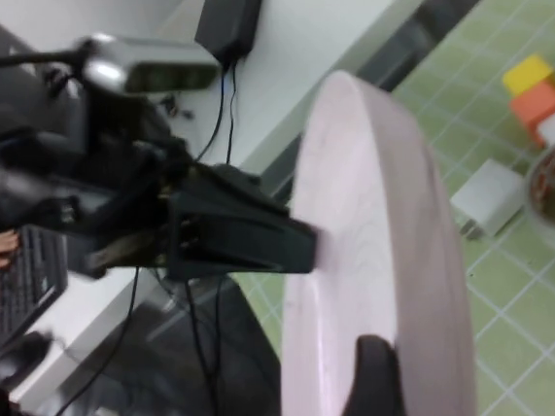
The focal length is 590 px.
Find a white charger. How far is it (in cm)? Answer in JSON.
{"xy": [493, 196], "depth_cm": 48.2}
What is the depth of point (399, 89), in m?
0.666
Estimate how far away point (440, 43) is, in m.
0.661
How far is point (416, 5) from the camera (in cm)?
73.0
